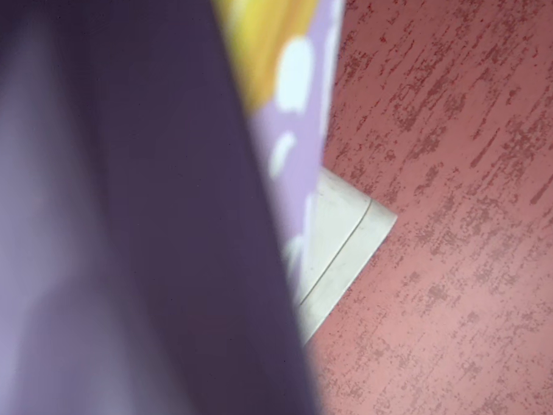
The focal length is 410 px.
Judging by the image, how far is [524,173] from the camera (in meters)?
0.693

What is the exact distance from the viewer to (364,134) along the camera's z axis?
26.82 inches

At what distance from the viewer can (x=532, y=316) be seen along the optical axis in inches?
26.77

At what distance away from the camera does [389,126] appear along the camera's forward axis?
0.685 meters

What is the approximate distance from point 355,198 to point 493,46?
48.4 cm

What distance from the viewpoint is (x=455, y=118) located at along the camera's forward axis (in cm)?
69.2

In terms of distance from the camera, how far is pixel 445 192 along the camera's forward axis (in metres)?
0.683

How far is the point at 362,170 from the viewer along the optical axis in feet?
2.220

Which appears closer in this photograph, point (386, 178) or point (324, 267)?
point (324, 267)

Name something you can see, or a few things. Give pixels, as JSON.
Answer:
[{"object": "purple pouch", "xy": [26, 227]}]

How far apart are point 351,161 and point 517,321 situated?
0.298 m

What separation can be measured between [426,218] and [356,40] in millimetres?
270

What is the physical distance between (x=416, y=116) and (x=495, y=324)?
0.293m

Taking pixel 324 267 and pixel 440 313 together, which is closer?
pixel 324 267

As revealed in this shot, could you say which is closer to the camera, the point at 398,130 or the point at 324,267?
the point at 324,267

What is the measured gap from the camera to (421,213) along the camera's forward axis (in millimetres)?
678

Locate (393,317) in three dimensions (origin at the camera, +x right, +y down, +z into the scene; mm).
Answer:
(157, 148, 666)

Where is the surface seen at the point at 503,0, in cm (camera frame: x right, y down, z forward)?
(31.2, -28.1, 70.9)
